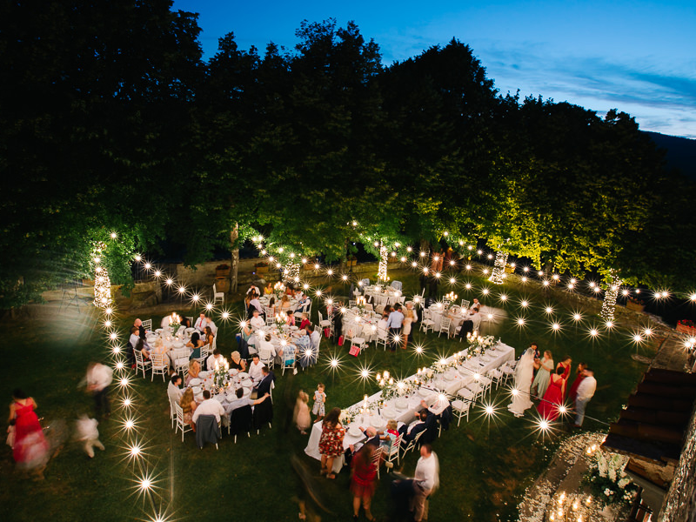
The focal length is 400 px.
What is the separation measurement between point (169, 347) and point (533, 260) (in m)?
17.2

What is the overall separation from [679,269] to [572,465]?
1048 cm

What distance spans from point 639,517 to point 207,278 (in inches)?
797

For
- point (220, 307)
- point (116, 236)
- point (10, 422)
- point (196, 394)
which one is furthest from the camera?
point (220, 307)

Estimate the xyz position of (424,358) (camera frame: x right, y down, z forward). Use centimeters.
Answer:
(283, 359, 1494)

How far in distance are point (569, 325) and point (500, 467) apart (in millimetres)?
11675

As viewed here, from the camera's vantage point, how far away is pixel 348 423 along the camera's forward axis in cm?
954

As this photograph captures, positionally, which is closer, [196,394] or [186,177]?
[196,394]

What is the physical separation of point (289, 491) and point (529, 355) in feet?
26.2

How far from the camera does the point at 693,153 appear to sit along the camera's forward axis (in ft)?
104

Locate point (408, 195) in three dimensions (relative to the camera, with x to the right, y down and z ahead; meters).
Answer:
(2.89, -3.16, 19.44)

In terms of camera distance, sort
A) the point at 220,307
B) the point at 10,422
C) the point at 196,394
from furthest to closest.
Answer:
the point at 220,307
the point at 196,394
the point at 10,422

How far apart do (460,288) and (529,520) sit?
16.0 m

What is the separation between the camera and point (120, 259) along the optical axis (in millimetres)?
15672

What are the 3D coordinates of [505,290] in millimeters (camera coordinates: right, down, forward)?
(9077, 1693, 23540)

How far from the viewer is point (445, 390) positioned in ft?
37.2

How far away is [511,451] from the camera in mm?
10454

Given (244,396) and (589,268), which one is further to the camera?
(589,268)

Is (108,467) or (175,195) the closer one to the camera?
(108,467)

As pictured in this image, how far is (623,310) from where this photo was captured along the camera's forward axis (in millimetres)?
19531

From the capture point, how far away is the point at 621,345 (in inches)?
679

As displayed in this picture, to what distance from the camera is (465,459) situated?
32.8 ft

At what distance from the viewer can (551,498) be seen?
8.85 meters
